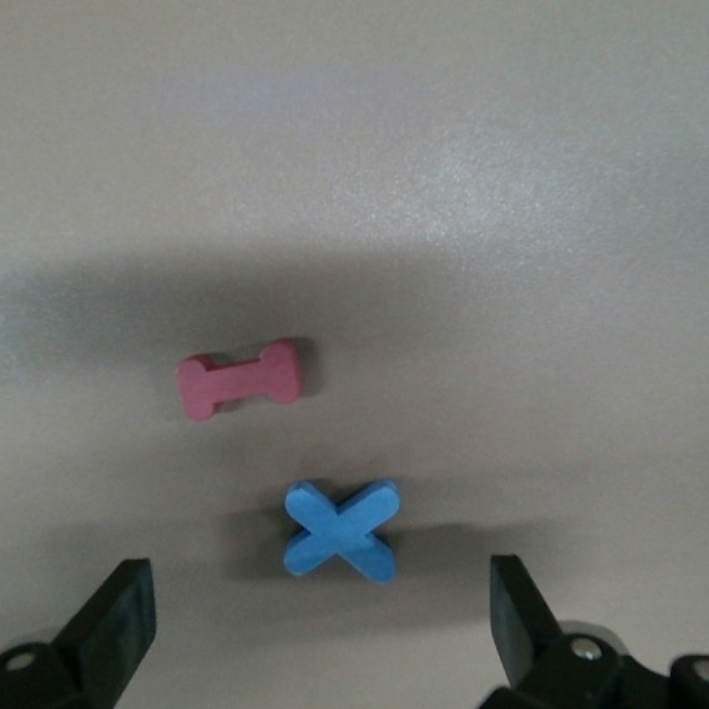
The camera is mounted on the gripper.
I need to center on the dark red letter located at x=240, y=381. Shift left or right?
The answer is left.

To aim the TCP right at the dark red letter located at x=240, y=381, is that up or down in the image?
Direction: up.

